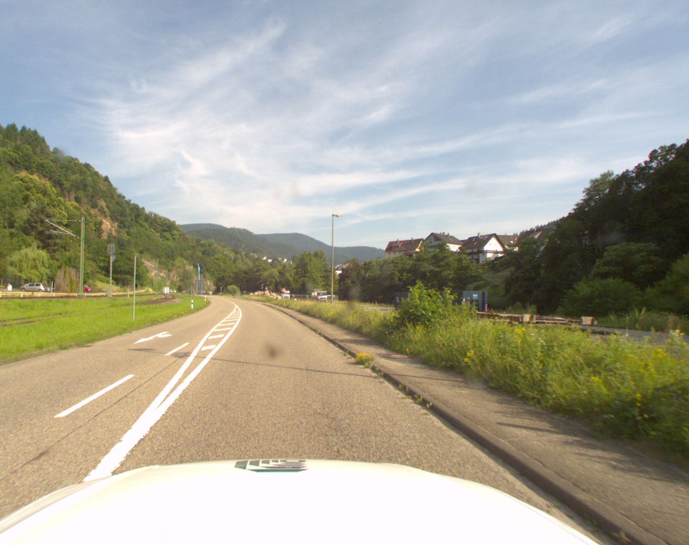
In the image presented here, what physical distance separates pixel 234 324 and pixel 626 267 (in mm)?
86344

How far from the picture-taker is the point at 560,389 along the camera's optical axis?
19.3ft

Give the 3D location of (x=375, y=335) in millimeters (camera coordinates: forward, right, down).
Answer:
(14487, 840, 2061)

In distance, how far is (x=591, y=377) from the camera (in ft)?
17.1

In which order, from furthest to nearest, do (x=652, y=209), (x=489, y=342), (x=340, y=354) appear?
(x=652, y=209), (x=340, y=354), (x=489, y=342)

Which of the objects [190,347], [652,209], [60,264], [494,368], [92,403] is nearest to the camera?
[92,403]

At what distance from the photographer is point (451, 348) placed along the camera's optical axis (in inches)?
354

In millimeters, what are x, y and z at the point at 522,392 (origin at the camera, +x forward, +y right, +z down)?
(6172, 2239, 1569)

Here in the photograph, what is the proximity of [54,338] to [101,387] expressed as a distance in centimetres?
761

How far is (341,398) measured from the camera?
647 centimetres

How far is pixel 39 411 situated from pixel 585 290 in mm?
53679

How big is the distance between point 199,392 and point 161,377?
152cm

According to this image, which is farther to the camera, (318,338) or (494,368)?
(318,338)

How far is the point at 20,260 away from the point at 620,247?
10759 centimetres

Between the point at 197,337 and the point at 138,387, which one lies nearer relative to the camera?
the point at 138,387

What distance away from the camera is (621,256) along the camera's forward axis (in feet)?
287

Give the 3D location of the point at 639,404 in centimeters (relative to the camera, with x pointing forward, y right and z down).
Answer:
(488, 283, 131)

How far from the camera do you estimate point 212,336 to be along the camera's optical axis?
639 inches

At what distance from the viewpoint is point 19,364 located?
896 cm

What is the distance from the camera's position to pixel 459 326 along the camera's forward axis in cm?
1101

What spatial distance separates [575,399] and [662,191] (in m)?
102

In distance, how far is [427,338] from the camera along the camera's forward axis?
1149 centimetres

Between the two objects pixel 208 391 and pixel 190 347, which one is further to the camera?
pixel 190 347
